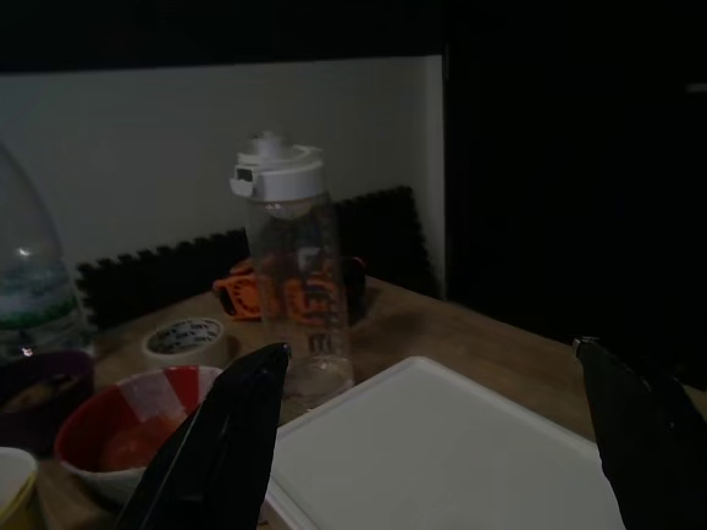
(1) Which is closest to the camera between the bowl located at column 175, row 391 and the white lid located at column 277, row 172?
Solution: The white lid.
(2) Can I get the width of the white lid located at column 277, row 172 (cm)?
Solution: 6.7 cm.
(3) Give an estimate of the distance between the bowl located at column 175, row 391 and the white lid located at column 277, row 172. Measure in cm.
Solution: 22.2 cm.
